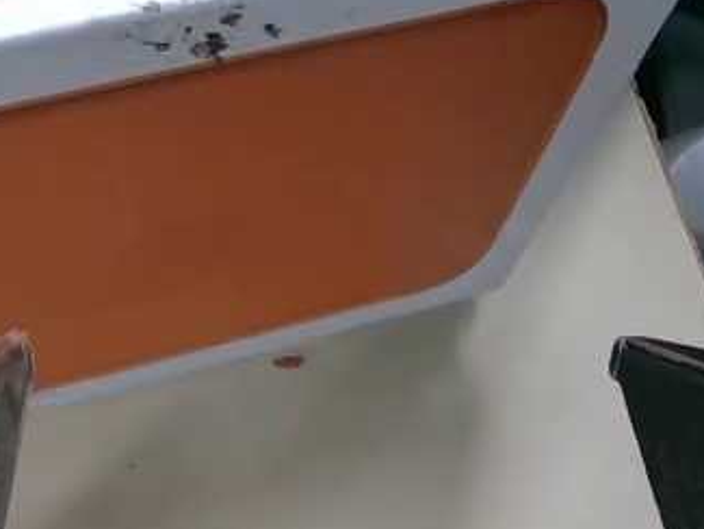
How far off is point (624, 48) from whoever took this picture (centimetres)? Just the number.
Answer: 13.2
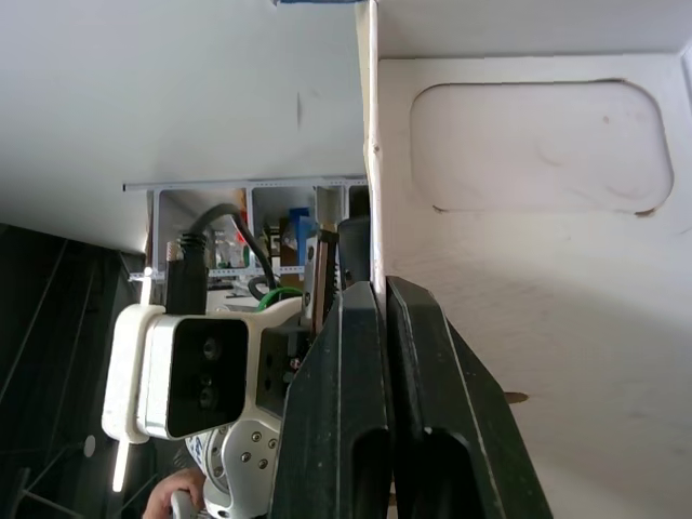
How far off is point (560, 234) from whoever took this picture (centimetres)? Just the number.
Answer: 13.8
